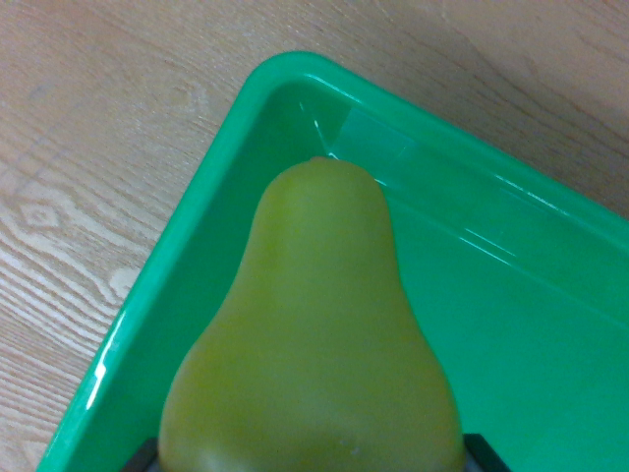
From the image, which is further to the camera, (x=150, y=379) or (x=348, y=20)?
(x=348, y=20)

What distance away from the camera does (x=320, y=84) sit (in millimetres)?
246

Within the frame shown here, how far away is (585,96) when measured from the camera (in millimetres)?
368

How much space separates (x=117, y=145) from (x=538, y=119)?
262mm

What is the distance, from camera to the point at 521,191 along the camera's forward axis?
9.74 inches

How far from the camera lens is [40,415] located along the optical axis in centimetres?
40.4

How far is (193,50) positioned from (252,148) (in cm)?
14.8

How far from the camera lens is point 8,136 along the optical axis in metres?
0.387

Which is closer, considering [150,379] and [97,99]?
[150,379]

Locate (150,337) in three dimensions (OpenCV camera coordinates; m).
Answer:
(-0.078, 0.044, 0.280)

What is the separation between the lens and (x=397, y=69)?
37.3cm

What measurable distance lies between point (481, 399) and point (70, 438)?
242 millimetres

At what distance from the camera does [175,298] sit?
0.917 ft

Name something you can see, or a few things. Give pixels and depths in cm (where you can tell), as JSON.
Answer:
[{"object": "green pear", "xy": [314, 344]}, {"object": "bright green tray", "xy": [550, 324], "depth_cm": 37.7}, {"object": "pale wood-grain table", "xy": [88, 147], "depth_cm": 38.4}]

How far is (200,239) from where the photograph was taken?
0.264 m

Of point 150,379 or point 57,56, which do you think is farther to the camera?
point 57,56

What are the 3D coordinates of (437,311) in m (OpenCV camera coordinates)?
(0.075, 0.043, 0.380)

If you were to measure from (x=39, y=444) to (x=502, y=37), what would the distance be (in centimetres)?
39.8
